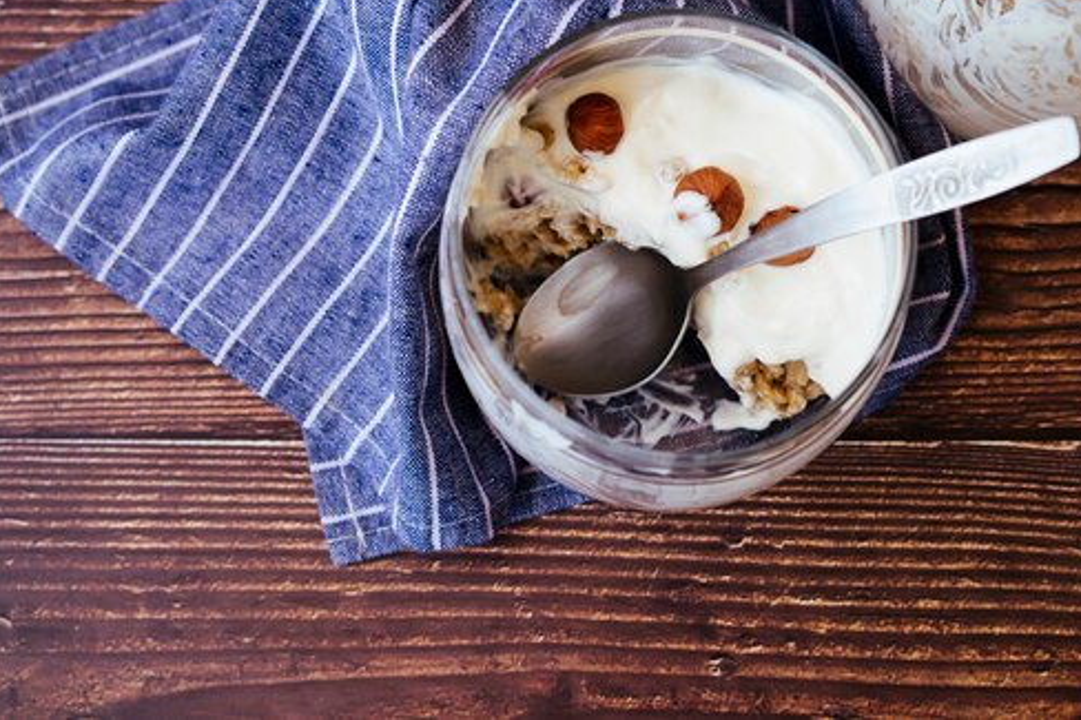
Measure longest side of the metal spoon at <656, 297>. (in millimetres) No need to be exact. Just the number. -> 127
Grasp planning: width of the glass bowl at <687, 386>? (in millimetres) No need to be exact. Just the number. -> 104
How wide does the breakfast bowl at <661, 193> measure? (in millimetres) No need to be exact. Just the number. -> 107
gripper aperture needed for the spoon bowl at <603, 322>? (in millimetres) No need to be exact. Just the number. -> 30
